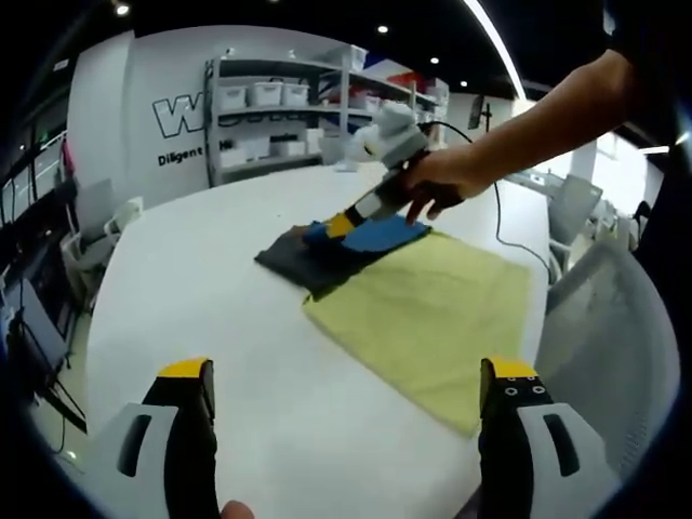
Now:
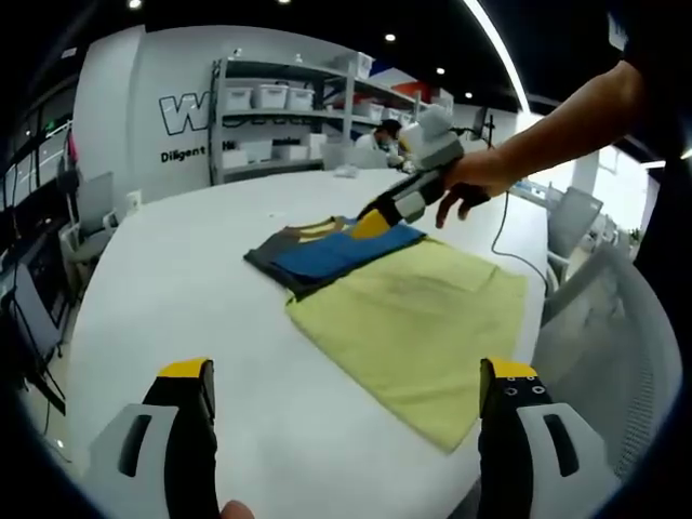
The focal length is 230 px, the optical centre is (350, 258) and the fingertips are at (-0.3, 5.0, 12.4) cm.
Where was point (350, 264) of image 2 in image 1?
[362, 261]
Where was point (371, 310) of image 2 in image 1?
[387, 306]
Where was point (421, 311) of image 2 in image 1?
[433, 305]
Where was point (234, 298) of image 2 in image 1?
[248, 302]
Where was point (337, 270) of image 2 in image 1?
[350, 268]
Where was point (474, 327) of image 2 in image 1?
[482, 319]
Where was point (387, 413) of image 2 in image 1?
[408, 405]
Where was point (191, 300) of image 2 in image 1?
[204, 306]
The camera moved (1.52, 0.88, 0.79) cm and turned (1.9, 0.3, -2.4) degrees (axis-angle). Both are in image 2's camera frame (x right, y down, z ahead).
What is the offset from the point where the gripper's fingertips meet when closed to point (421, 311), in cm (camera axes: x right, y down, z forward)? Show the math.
Same point in image 1: (433, 305)
Lens distortion: small
Without the rotation = (433, 305) rotated by (-1.9, -0.3, 2.4) degrees = (430, 316)
Parallax in x = 430 - 421 = 9 px, too small to triangulate
Estimated depth ≈ 27.8 cm
Right of the camera ≈ 9.0 cm
Down from the camera ≈ 6.8 cm
From the fingertips = (right, down, depth) - fingertips = (9.0, 6.8, 27.8) - (-0.3, 5.0, 12.4) = (9.3, 1.8, 15.4) cm
Between the fingers? no
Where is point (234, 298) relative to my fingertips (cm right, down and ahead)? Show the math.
Same point in image 1: (248, 302)
Lens distortion: too large to triangulate
Estimated depth ≈ 27.1 cm
Right of the camera ≈ -15.2 cm
Down from the camera ≈ 5.3 cm
From the fingertips = (right, down, depth) - fingertips = (-15.2, 5.3, 27.1) - (-0.3, 5.0, 12.4) = (-14.9, 0.3, 14.7) cm
Between the fingers? no
